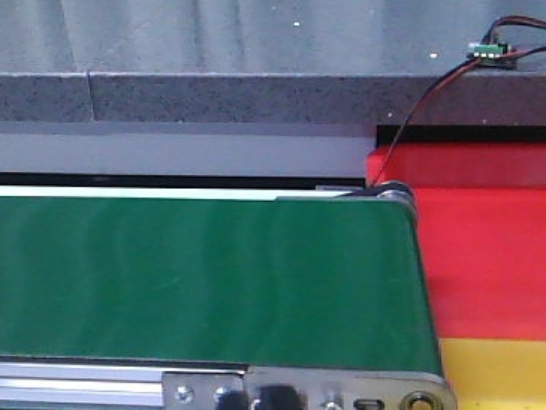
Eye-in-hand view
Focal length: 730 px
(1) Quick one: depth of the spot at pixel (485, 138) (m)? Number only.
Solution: 0.578
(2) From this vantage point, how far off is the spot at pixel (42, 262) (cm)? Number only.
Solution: 36.2
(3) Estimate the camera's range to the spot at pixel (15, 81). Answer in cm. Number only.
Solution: 57.9
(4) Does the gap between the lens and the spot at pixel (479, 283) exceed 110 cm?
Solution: No.
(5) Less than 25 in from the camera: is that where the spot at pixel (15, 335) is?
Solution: Yes.
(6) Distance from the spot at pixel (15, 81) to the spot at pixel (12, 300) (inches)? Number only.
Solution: 11.7
